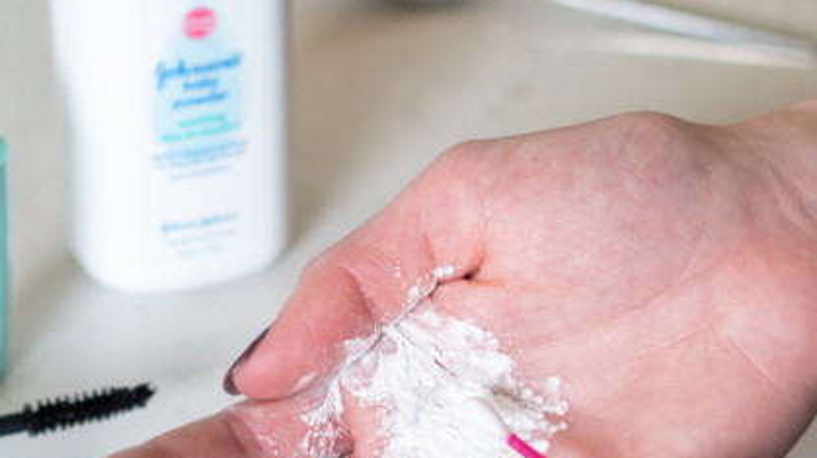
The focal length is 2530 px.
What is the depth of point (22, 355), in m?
0.639
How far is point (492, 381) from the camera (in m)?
0.605
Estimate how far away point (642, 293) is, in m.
0.599
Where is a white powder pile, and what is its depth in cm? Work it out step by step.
Location: (439, 400)
Edges: (330, 390), (560, 416)
Apparent size = √((560 - 330)² + (416 - 390)²) = 231 px
Real size ≈ 5.5 cm
Depth = focal length · real size / apparent size = 2530 · 5.5 / 231 = 60.2 cm
